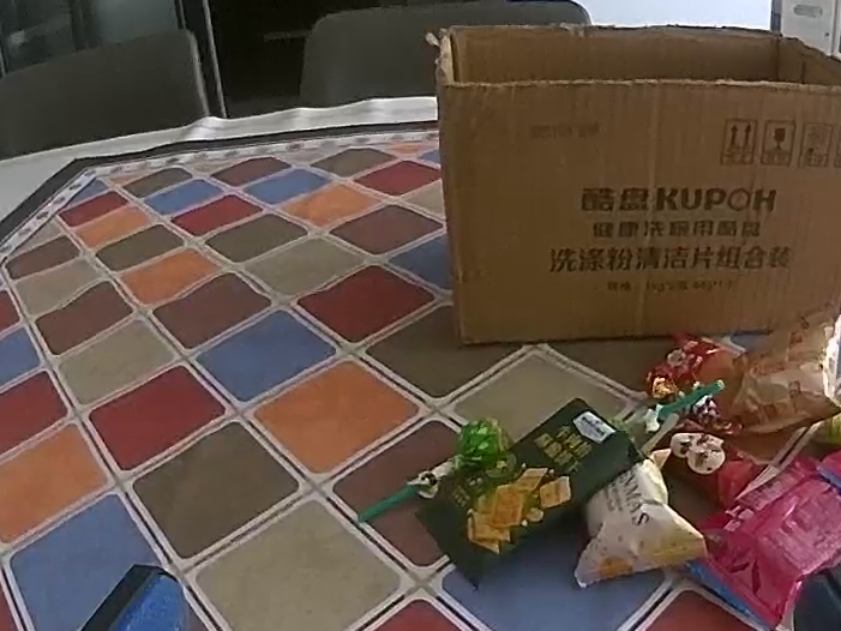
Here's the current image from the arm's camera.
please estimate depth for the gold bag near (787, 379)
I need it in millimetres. 316 millimetres
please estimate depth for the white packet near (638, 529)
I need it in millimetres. 269 millimetres
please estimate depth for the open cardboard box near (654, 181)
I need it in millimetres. 349 millimetres
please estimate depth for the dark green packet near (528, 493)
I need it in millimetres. 290 millimetres
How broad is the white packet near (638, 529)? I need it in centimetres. 4.3 centimetres
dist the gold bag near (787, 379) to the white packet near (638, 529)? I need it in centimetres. 10.7 centimetres
